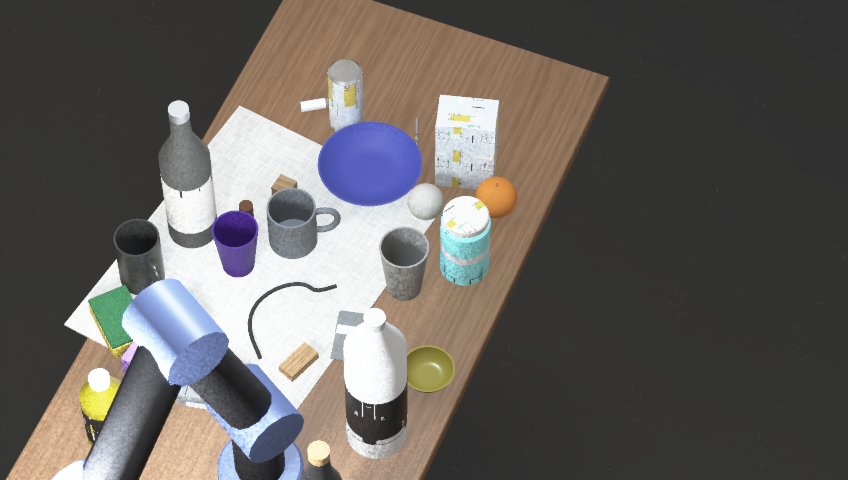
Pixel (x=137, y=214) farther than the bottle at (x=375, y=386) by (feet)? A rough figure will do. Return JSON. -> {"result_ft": 4}
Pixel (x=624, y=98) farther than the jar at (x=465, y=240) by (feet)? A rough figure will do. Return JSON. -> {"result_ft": 4}
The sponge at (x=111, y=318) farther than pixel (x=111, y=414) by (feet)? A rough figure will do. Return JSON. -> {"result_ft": 2}
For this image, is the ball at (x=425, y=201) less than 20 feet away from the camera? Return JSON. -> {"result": true}
